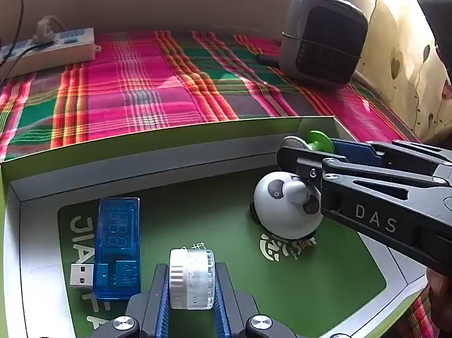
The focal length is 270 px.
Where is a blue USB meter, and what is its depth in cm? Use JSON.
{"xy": [118, 248], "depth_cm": 11.9}
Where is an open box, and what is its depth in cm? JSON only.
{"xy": [146, 151], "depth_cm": 15.2}
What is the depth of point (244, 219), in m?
0.158
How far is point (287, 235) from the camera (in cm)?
14.6
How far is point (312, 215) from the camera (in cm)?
14.1
